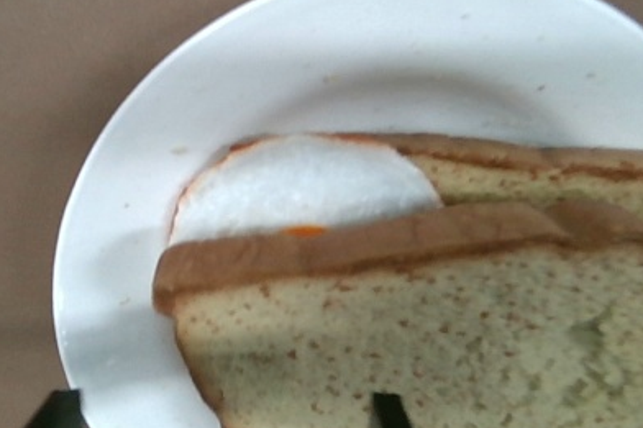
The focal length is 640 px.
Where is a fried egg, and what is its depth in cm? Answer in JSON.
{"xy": [302, 189], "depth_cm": 19.6}
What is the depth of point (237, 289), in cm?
17.1
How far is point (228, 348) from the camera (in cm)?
18.1
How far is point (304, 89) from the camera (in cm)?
19.8
